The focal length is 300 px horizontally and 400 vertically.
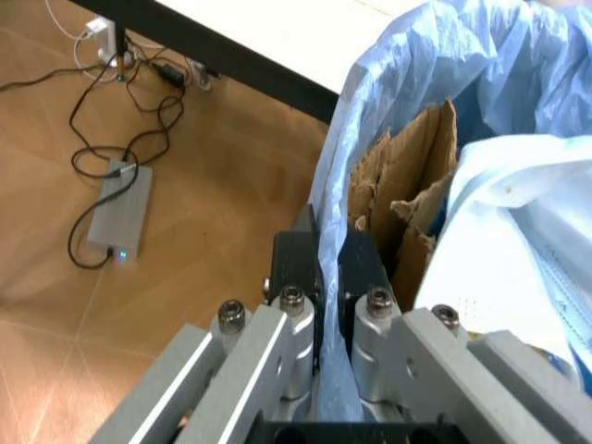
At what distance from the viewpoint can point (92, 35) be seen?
127.4 cm

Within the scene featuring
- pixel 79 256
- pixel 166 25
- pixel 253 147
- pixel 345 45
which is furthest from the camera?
pixel 253 147

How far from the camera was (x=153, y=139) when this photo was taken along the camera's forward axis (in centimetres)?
116.9

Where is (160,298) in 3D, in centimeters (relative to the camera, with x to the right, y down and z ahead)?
(-41.1, 17.3, 93.0)

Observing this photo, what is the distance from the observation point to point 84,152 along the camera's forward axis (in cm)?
104.0

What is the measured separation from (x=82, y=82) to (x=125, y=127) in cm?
22.1

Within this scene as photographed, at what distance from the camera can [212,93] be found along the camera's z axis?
1401 mm

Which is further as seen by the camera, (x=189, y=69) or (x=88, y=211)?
(x=189, y=69)

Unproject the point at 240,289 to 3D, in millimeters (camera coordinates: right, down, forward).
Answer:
(-182, 170, 1035)

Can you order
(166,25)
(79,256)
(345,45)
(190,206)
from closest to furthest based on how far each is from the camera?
(166,25) → (345,45) → (79,256) → (190,206)

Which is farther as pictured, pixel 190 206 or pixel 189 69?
pixel 189 69

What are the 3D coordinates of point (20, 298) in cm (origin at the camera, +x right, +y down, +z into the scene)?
(-72.8, 14.9, 79.7)

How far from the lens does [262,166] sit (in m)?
1.320

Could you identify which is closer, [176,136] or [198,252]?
[198,252]

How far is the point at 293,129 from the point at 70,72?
94.2 cm

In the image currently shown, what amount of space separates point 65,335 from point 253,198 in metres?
0.691

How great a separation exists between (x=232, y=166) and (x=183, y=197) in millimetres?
235

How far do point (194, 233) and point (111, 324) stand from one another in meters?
0.332

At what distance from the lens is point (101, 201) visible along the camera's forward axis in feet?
3.119

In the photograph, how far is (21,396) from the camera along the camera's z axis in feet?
2.356

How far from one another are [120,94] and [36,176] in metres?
0.397

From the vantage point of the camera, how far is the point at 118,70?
1179 millimetres

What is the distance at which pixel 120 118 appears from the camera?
1155 millimetres
